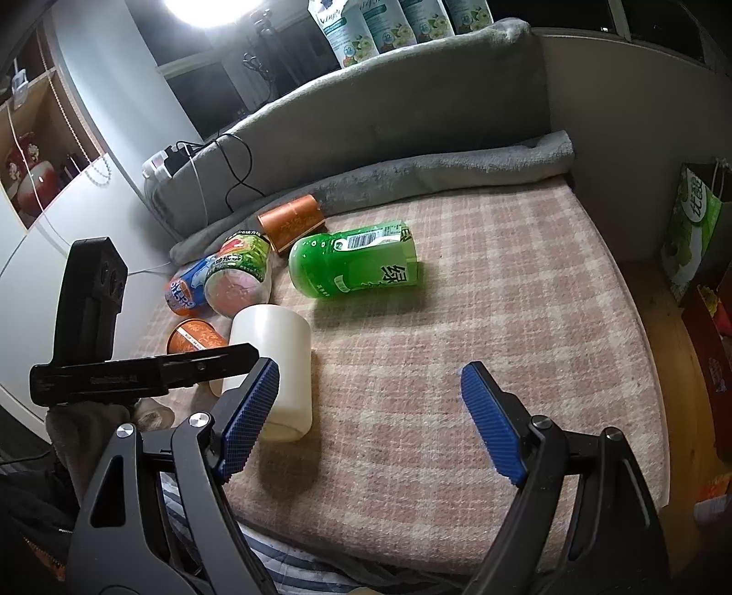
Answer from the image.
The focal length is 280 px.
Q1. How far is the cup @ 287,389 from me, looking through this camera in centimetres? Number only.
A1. 18.5

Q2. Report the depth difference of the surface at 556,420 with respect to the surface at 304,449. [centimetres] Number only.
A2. -5.7

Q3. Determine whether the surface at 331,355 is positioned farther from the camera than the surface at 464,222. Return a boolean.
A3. False

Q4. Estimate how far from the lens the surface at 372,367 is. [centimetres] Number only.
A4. 22.3

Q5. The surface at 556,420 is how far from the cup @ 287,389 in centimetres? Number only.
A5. 18.4

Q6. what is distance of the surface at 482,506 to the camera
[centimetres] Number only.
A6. 12.2

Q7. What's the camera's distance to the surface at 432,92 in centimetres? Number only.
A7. 29.3

